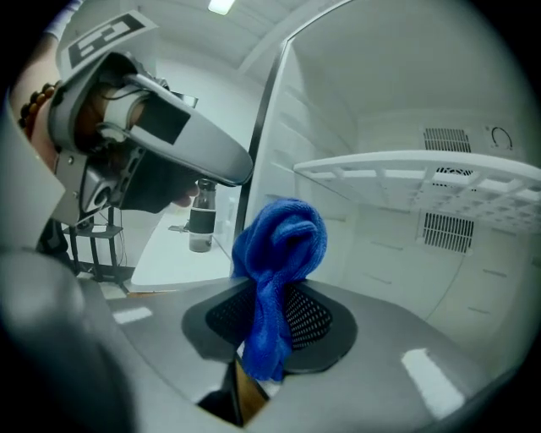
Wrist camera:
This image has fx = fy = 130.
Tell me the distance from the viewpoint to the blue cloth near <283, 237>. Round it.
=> Somewhere near 9 centimetres.
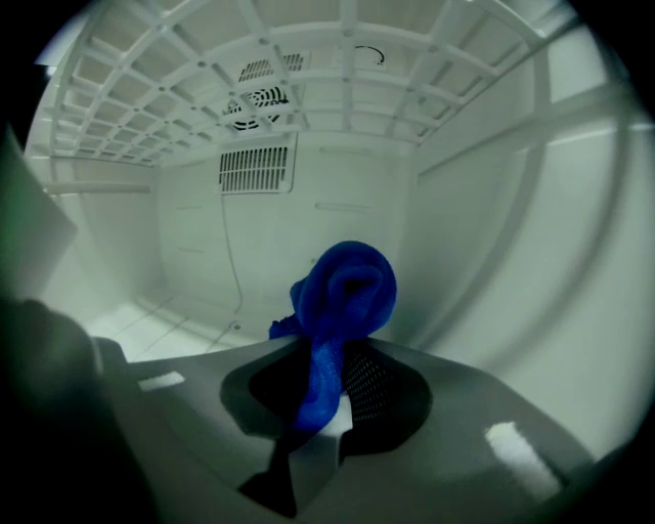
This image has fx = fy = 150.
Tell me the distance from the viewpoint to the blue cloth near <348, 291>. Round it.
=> Somewhere near 9 centimetres.
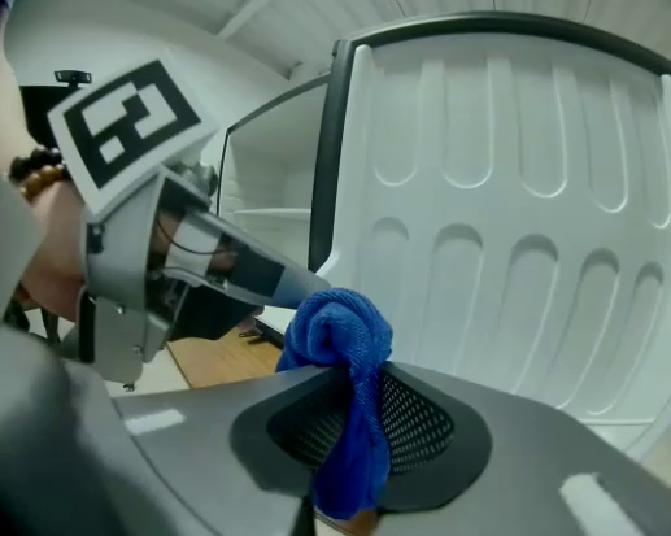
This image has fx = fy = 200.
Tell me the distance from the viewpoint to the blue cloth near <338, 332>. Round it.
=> Somewhere near 10 centimetres.
